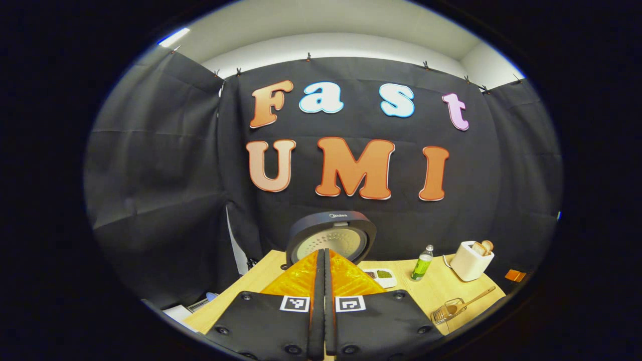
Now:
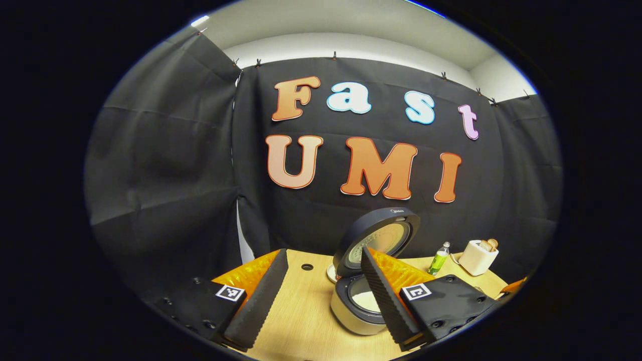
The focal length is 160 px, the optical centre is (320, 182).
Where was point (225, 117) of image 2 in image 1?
[210, 127]
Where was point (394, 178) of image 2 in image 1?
[371, 177]
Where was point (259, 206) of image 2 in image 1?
[247, 210]
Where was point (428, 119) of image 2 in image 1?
[407, 111]
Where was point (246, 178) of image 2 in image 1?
[233, 183]
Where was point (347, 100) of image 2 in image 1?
[319, 101]
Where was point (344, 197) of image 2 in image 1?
[321, 199]
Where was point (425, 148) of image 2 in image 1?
[405, 143]
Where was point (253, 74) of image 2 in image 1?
[234, 83]
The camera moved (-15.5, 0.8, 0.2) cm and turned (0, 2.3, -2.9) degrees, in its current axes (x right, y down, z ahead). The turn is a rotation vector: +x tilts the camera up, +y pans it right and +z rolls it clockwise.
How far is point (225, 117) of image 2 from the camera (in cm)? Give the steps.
In image 1: (210, 127)
Lens distortion: too large to triangulate
Estimated depth ≈ 80.2 cm
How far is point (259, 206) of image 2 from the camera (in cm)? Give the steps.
In image 1: (247, 210)
Lens distortion: too large to triangulate
Estimated depth ≈ 100.1 cm
